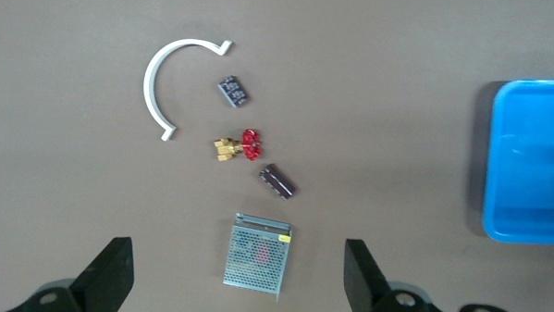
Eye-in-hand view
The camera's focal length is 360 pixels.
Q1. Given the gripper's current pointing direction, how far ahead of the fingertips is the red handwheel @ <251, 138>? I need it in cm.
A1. 41.3 cm

